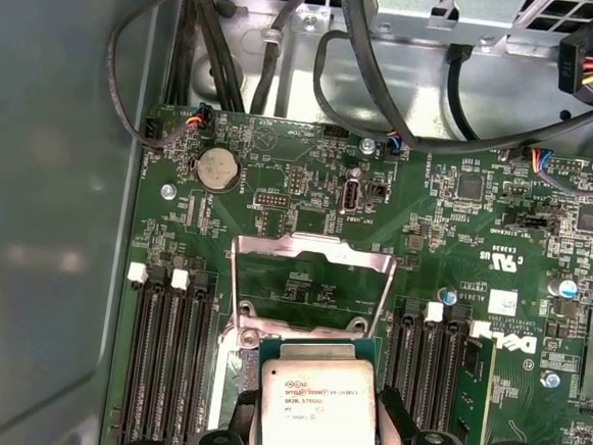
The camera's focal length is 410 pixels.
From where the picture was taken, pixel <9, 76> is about 11cm away.
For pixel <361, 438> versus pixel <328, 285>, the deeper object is pixel <328, 285>.
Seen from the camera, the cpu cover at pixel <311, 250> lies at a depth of 19cm.
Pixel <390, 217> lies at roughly 20cm from the camera.
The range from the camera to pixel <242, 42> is 22cm.
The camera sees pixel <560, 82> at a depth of 17cm.
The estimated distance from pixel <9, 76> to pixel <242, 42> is 13cm.
